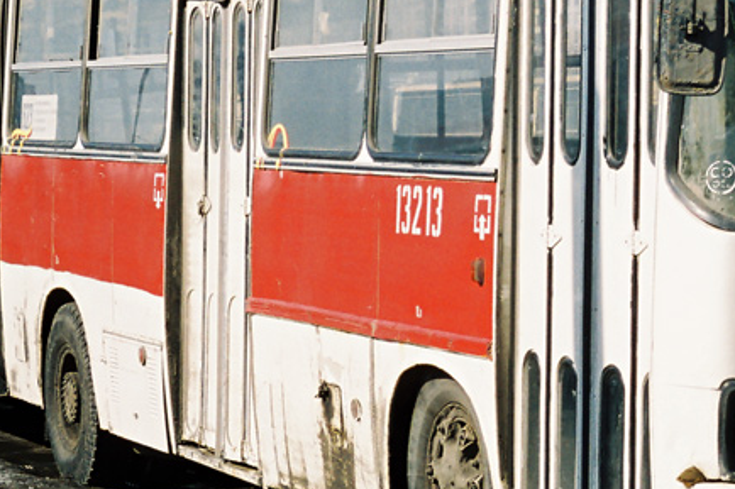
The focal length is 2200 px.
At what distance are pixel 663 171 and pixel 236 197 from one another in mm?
3989

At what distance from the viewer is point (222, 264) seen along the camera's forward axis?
11.1 meters

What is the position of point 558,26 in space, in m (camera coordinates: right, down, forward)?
(0.70, -0.81, 8.08)

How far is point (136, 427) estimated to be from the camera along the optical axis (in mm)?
12151

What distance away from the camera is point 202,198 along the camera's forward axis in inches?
447

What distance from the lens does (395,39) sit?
936cm

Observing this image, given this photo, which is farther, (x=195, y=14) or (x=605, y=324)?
(x=195, y=14)

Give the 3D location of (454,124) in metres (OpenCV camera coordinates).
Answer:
(0.35, -0.48, 8.81)

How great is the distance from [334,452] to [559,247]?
7.29ft

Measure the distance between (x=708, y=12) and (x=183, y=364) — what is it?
17.1 ft

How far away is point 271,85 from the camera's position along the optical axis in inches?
415

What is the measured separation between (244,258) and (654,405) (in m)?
3.84

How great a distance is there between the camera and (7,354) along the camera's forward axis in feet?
47.3

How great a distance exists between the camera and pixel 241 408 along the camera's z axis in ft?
35.7

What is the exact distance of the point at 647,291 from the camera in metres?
7.43

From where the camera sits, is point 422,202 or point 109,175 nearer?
point 422,202

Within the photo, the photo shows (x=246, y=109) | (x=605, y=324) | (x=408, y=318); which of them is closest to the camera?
(x=605, y=324)

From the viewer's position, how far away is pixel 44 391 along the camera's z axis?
542 inches

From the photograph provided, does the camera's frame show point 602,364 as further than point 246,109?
No

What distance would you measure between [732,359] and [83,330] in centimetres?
667

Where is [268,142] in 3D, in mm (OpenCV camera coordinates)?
(-472, -486, 10564)

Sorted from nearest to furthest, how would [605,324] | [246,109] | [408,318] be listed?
[605,324]
[408,318]
[246,109]

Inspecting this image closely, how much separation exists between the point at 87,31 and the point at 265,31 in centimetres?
276
